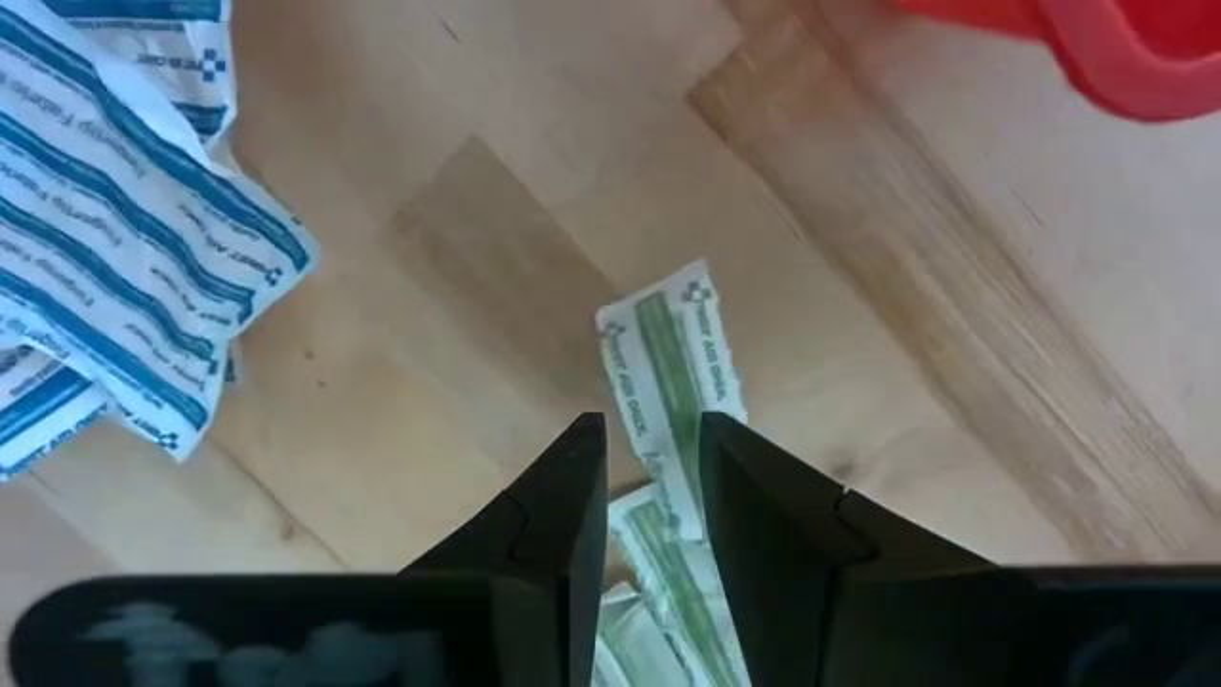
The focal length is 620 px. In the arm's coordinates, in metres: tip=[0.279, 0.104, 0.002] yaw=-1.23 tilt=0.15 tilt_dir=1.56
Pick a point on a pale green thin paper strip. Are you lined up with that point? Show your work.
Pale green thin paper strip: at (672, 373)
Where the gripper would land: (670, 422)
Gap right in the image ≈ 0.000 m
Gap up in the image ≈ 0.009 m
Image right, in the arm's axes = (cos(yaw), sin(yaw)) = (cos(-1.23), sin(-1.23)) = (0.334, -0.942)
Image up, in the arm's axes = (-sin(yaw), cos(yaw)) = (0.942, 0.334)
Move = gap right × image right + gap up × image up = 0.000 × (0.334, -0.942) + 0.009 × (0.942, 0.334) = (0.008, 0.003) m
Goal = tip + move = (0.279, 0.104) + (0.008, 0.003) = (0.287, 0.107) m
Distance to move = √(0.008² + 0.003²) = 0.009 m
Lined up (within 0.02 m)? 0.009 < 0.02, so yes
